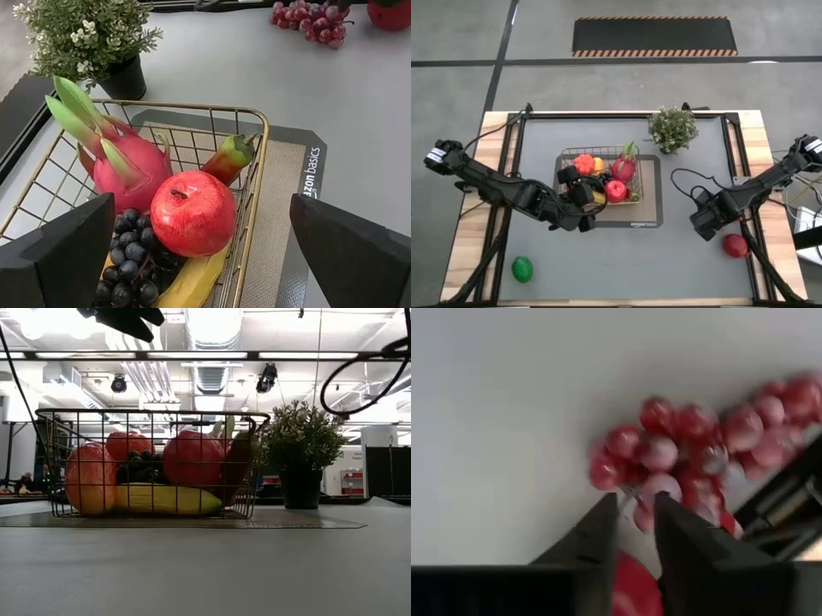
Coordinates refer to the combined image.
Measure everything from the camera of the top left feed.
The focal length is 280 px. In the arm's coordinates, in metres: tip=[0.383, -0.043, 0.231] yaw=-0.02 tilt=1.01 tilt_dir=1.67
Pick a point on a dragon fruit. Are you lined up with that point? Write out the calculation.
Dragon fruit: at (120, 171)
Where the gripper would land if it went straight down: (229, 305)
Error right in the image ≈ -0.091 m
Error up in the image ≈ 0.103 m
Image right, in the arm's axes = (cos(yaw), sin(yaw)) = (cos(-0.02), sin(-0.02)) = (1.000, -0.020)
Image up, in the arm's axes = (-sin(yaw), cos(yaw)) = (0.020, 1.000)
Move = error right × image right + error up × image up = -0.091 × (1.000, -0.020) + 0.103 × (0.020, 1.000) = (-0.089, 0.105) m
Goal = tip + move = (0.383, -0.043) + (-0.089, 0.105) = (0.294, 0.062) m
Length of the move = √((-0.089)² + 0.105²) = 0.138 m
Lined up (within 0.02 m)? 0.138 ≥ 0.02, so no
